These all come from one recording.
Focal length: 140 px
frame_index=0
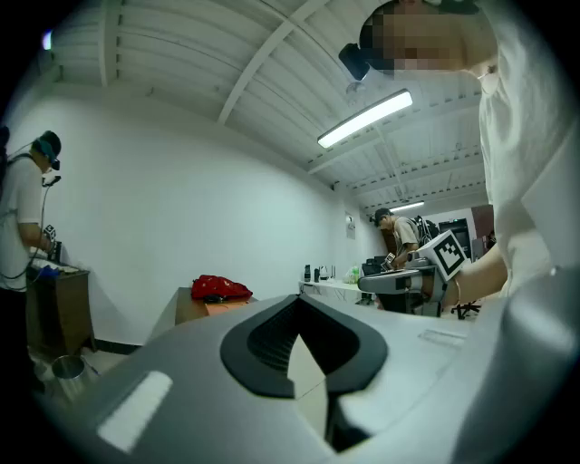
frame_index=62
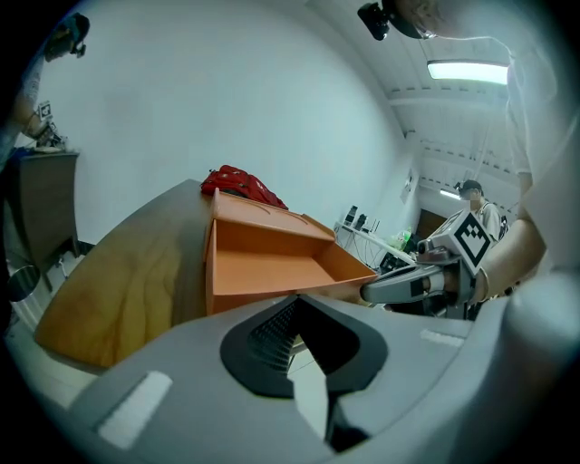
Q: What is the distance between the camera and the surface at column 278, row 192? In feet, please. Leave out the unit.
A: 3.6
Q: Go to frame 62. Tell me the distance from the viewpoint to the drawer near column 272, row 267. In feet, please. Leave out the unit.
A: 0.7
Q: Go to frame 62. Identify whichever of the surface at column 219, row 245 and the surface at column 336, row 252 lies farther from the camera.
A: surface at column 336, row 252
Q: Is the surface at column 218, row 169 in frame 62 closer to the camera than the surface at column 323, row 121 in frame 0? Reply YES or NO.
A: YES
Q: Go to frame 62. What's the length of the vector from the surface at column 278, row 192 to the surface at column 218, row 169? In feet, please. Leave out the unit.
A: 1.6
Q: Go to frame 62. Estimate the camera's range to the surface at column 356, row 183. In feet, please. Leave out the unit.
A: 4.9
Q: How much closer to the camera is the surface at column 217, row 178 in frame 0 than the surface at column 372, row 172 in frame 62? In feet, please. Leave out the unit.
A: 0.7
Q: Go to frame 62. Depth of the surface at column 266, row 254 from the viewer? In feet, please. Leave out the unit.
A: 0.8
